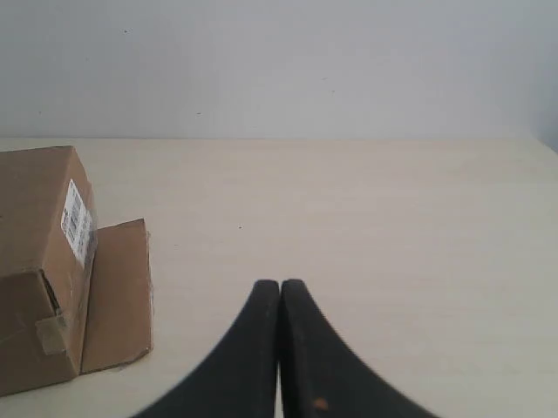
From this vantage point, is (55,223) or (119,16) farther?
(119,16)

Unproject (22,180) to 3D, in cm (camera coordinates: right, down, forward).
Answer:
(-21.3, -1.0, 36.3)

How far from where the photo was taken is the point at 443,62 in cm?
65.5

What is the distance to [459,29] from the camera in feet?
2.066

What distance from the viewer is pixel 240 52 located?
2.115 ft

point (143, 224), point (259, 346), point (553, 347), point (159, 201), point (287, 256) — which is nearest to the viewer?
point (259, 346)

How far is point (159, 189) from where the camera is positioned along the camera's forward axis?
0.572m

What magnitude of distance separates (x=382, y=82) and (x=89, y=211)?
1.534ft

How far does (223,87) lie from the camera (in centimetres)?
67.3

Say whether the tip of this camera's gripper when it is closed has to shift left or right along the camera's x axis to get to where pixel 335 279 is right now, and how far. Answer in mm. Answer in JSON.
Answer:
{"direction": "right", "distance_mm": 57}

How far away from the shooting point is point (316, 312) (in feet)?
0.316

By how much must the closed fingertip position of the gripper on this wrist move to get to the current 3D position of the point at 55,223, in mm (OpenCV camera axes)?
(-162, -9, 196)

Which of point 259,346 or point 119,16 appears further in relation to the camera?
point 119,16

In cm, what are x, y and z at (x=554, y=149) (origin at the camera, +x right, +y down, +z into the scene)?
(47.3, -7.3, 74.0)

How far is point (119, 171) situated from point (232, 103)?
20.3 cm

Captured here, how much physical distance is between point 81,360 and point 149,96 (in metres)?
0.448

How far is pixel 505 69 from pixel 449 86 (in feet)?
0.274

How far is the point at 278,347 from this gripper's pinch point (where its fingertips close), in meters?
0.024

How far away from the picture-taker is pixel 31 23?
0.622 metres

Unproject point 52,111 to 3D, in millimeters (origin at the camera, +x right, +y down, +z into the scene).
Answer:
(-361, -129, 697)

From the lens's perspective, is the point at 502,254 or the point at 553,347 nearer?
the point at 553,347

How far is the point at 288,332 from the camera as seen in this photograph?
9.1 centimetres

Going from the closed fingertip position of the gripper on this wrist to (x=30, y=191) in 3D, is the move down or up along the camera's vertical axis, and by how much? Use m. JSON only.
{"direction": "up", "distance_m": 0.033}

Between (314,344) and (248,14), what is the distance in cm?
60.6

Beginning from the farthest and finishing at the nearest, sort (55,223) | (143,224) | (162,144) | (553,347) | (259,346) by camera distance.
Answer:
(162,144) > (143,224) > (553,347) > (55,223) > (259,346)

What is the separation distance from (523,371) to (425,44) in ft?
1.545

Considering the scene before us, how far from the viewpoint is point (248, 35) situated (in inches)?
24.84
